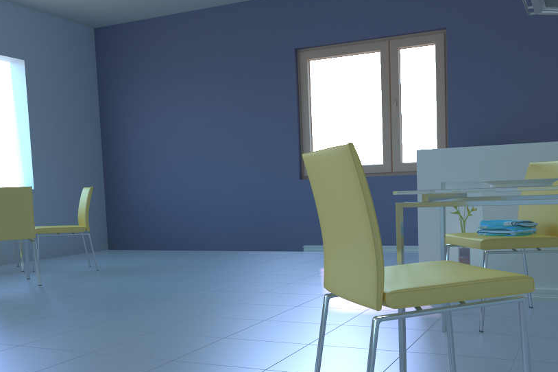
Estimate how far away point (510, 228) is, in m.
2.663
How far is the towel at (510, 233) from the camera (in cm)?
268.1
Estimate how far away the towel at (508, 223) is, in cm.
267.3
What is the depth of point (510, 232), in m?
2.662
